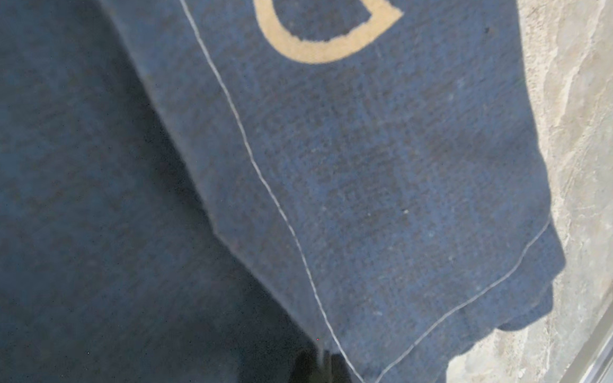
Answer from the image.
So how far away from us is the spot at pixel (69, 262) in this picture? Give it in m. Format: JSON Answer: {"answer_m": 0.071}
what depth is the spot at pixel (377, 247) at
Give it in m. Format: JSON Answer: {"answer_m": 0.094}
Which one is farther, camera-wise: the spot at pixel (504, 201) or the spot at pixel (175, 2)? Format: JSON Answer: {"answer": "spot at pixel (504, 201)"}
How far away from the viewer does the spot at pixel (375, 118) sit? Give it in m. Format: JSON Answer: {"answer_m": 0.082}
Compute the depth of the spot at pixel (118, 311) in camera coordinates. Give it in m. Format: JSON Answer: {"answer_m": 0.076}
